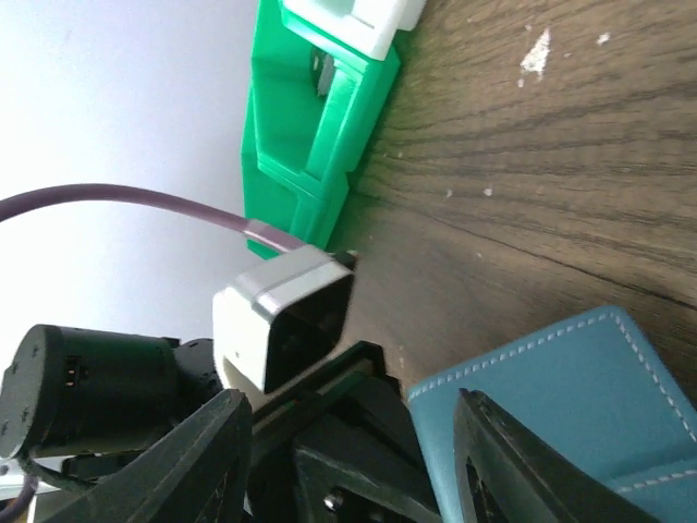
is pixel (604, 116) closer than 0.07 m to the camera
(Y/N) N
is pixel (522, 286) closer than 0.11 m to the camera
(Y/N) N
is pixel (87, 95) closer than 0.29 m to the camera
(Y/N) N
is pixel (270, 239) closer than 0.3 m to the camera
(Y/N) Y
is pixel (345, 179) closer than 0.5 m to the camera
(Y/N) Y
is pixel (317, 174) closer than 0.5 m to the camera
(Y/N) Y
